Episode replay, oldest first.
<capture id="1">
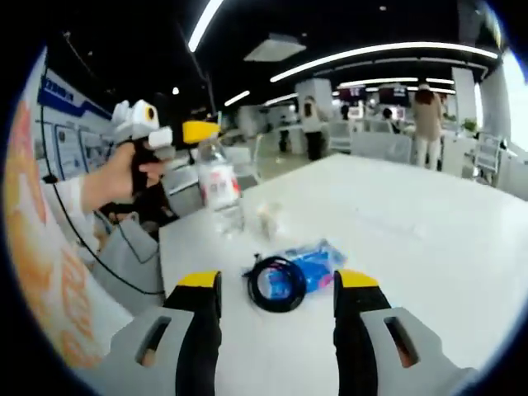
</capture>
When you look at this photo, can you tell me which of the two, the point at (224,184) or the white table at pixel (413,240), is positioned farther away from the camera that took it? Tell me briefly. The more distant is the white table at pixel (413,240).
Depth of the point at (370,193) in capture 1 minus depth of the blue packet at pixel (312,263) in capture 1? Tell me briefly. Roughly 27.2 centimeters farther from the camera.
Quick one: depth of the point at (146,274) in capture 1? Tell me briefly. Somewhere near 34.9 centimeters.
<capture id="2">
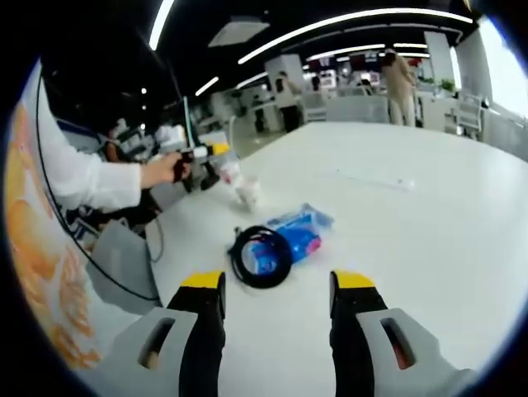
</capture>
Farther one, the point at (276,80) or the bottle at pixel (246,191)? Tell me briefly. The point at (276,80), I'd say.
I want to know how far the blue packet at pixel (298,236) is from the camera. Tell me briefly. I'd estimate 30.6 centimeters.
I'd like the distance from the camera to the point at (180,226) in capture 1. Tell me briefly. Estimated at 62.6 centimeters.
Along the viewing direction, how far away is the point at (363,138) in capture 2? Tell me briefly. About 68.4 centimeters.
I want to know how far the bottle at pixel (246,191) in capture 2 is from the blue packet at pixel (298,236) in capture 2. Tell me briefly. ~18.3 centimeters
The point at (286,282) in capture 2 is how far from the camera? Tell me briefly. That's 26.8 centimeters.
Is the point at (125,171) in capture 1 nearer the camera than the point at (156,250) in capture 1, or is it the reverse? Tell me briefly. The closer one is the point at (125,171) in capture 1.
